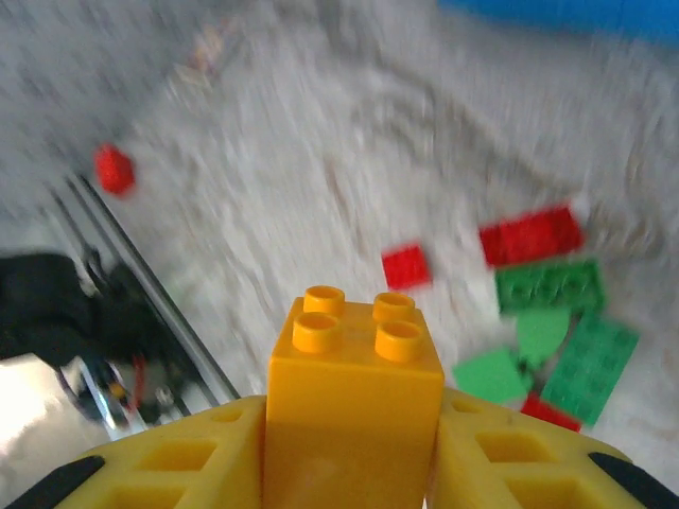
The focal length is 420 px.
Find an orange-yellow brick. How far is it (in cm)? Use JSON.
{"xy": [355, 382], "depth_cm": 7.4}
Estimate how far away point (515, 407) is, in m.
0.258
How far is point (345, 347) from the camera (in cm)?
8.0
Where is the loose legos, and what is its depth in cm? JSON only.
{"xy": [546, 286], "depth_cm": 27.0}
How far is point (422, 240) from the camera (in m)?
0.340
